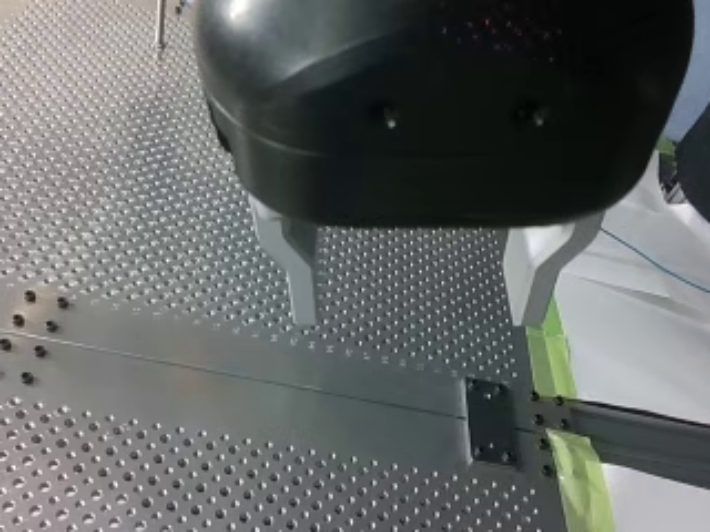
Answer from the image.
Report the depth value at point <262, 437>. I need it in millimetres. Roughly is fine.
~617 mm

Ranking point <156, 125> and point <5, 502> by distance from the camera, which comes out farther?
point <156, 125>

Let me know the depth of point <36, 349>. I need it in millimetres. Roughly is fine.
~620 mm

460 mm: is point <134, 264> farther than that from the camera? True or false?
true

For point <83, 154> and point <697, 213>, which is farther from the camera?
point <697, 213>

